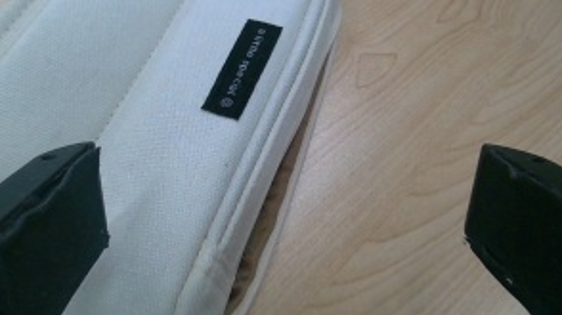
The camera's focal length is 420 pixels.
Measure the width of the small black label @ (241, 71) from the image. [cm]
1.2
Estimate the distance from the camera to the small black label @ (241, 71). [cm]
13.2
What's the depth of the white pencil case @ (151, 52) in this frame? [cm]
13.9
